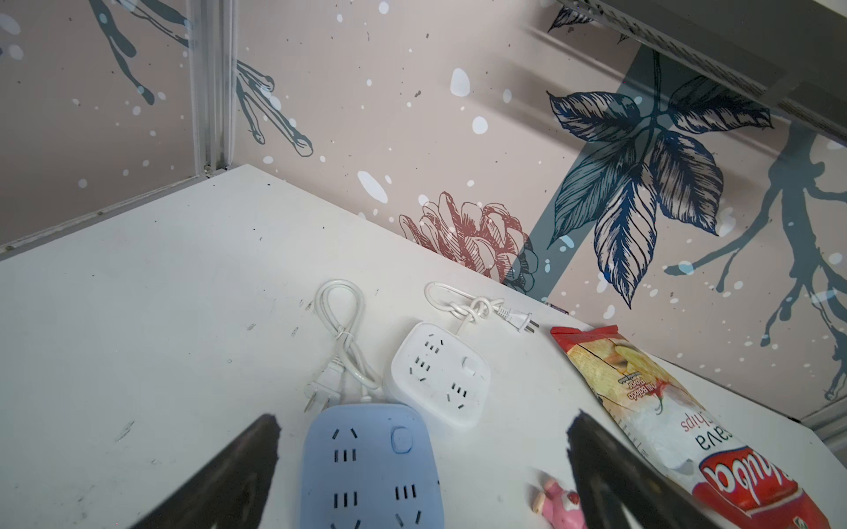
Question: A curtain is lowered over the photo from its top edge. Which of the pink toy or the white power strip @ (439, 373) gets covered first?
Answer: The white power strip.

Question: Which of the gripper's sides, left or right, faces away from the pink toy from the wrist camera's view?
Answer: Left.

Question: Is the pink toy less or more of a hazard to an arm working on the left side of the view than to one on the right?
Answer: Less.

